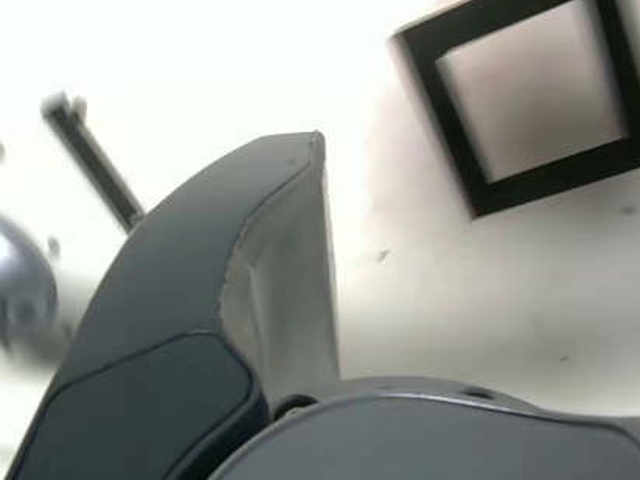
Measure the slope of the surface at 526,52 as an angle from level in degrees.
Approx. 0 deg

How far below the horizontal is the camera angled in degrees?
Approx. 55 deg

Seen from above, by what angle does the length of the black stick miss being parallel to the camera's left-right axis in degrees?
Approx. 62 deg

